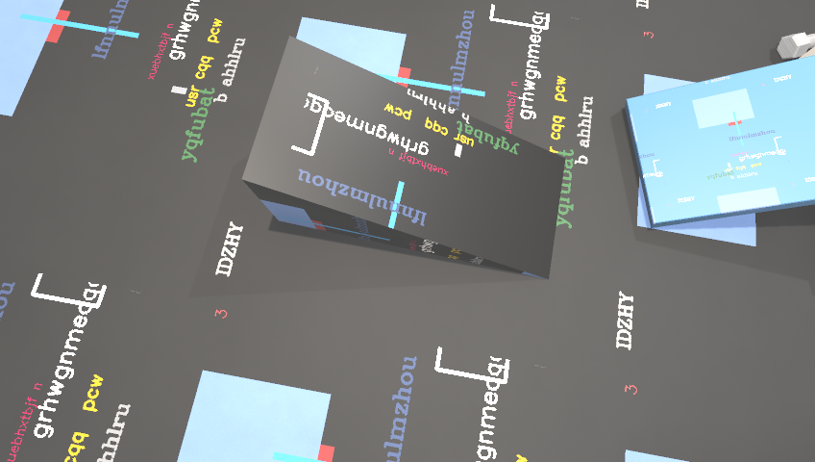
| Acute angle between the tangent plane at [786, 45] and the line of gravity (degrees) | 0° |
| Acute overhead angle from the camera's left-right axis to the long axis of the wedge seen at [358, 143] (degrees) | 12° |
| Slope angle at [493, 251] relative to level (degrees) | 23° |
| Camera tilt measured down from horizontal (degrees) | 75° |
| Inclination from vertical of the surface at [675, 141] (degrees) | 68° |
